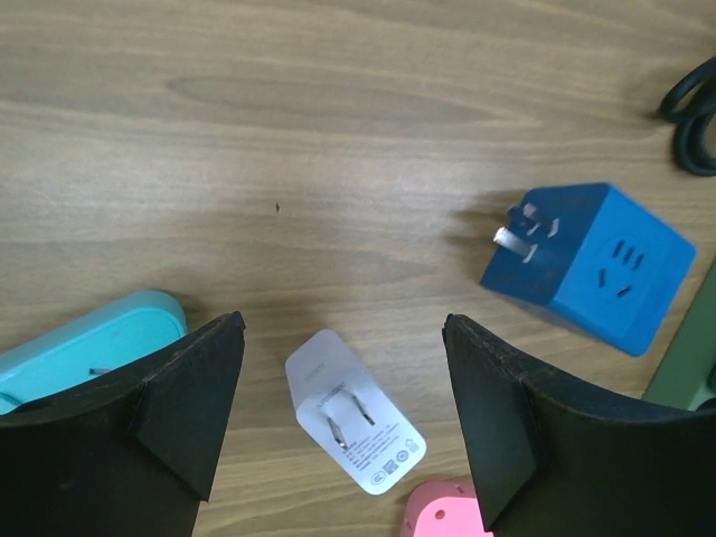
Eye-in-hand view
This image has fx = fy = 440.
approach-axis distance from fingertips to the green power strip @ column 679, row 385	29 mm.
the white plug @ column 341, row 405 distance from lens	165 mm.
the green power strip @ column 679, row 385 offset left or right of the fingertips	Right by 196 mm.
